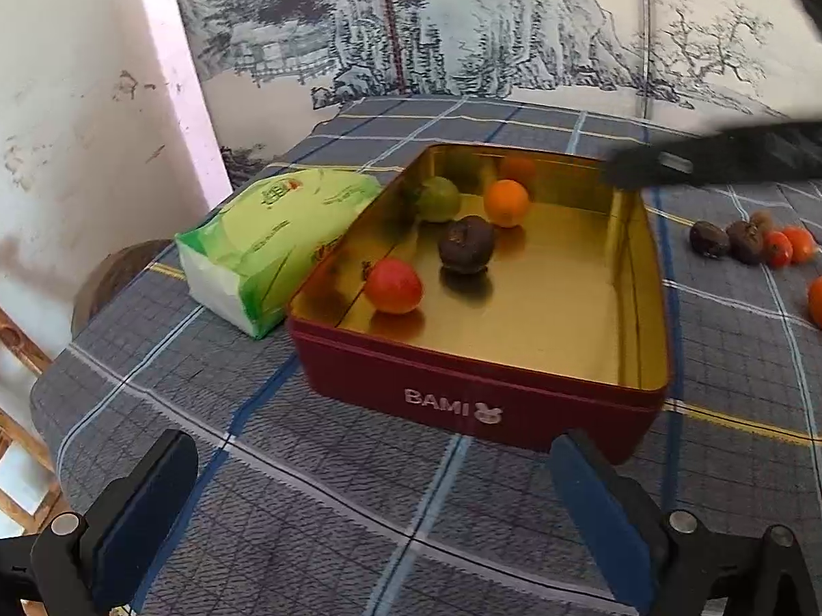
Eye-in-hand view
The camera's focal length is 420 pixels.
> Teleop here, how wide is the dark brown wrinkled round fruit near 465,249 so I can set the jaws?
approx. 3.4 cm
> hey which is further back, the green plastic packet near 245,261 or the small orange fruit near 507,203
the small orange fruit
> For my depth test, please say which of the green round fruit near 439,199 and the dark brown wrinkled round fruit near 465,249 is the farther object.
the green round fruit
